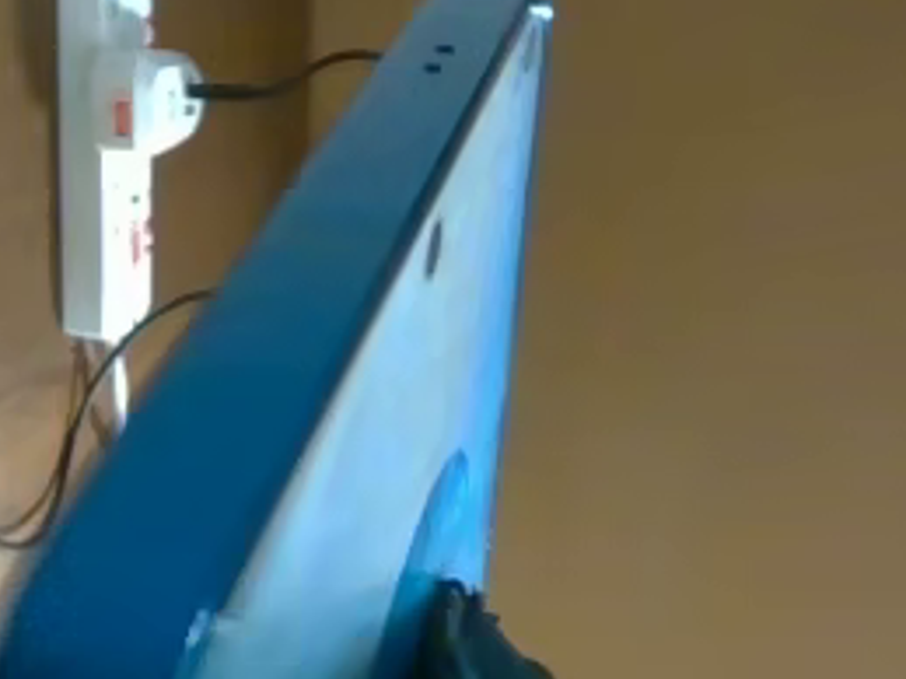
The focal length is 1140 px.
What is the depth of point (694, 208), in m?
0.868
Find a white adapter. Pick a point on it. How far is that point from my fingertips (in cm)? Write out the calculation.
Where the fingertips would meet: pixel (291, 663), depth ≈ 9.5 cm
White adapter: pixel (127, 120), depth ≈ 54.4 cm
Ahead = object depth - fingertip depth = 54.4 - 9.5 = 44.9 cm
Right of the fingertips ≈ -8.3 cm
Down from the fingertips ≈ -10.1 cm
Straight-line distance = √(ahead² + right² + down²) = √(44.9² + (-8.3)² + (-10.1)²) = 46.8 cm
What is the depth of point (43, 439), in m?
0.588
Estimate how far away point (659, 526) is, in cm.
93.6
